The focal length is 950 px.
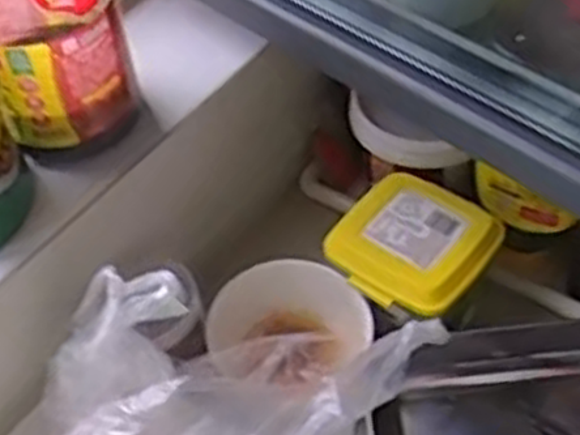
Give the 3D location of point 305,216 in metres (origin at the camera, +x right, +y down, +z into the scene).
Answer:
(0.015, -0.002, 0.929)

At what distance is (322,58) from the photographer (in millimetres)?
726

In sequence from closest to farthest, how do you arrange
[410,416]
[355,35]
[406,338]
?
[406,338] < [355,35] < [410,416]

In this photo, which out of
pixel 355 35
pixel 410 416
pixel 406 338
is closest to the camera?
pixel 406 338

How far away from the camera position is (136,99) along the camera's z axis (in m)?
0.757

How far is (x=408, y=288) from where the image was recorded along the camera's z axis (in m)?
0.736

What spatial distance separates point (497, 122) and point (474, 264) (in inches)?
6.17

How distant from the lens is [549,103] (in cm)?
64.4

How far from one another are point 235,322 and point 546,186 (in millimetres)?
313

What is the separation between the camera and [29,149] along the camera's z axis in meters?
0.735

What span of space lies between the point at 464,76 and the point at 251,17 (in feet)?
0.629

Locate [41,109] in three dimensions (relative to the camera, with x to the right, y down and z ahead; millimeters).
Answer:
(-182, -79, 690)

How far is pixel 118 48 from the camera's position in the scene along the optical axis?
70.1cm

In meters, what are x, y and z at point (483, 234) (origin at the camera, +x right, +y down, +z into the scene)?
(0.154, 0.013, 0.757)

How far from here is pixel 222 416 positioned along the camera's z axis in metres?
0.574

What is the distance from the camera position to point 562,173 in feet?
1.995

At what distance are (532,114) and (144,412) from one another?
321mm

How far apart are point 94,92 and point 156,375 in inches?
8.29

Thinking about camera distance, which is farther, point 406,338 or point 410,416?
point 410,416

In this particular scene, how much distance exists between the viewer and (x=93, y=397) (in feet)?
2.170

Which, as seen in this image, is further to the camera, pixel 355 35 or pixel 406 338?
pixel 355 35

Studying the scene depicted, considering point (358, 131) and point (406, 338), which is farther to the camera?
point (358, 131)

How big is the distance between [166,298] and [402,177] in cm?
27.6
